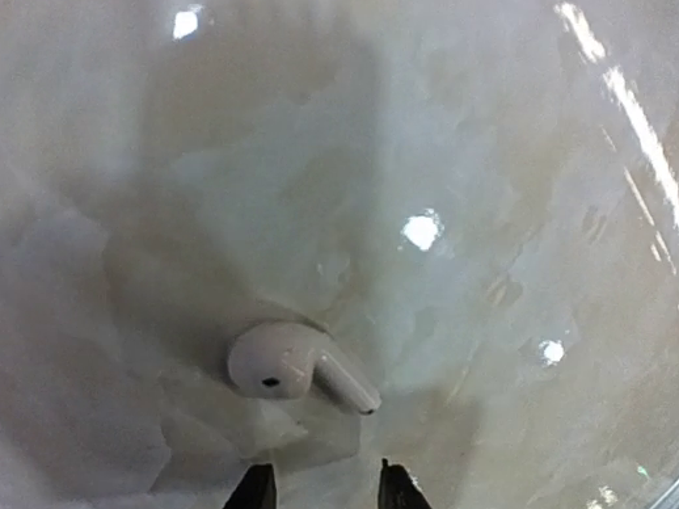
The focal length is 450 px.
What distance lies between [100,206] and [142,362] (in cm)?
3.2

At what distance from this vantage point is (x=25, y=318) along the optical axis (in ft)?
0.234

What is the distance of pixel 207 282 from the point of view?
0.078 metres

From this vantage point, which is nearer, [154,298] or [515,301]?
[154,298]

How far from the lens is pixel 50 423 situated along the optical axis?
0.265ft

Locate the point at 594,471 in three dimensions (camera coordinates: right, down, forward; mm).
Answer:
(102, 86, 144)

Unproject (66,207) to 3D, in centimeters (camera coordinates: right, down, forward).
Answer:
(-4.7, -0.8, 6.7)

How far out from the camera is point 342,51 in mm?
68

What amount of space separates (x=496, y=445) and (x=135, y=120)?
4.78 inches

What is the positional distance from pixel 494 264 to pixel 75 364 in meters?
0.090

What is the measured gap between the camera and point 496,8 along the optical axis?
0.071 meters

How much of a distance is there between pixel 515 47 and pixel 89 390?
10.9 centimetres

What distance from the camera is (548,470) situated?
0.132 meters

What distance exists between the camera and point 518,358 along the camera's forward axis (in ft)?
0.342

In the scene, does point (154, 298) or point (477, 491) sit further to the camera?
point (477, 491)

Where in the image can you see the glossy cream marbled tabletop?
(539,143)

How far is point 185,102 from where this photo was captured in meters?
0.066

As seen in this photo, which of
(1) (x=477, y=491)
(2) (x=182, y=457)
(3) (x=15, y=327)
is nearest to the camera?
(3) (x=15, y=327)

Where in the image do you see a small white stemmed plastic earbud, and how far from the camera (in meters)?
[299, 366], 0.077 meters
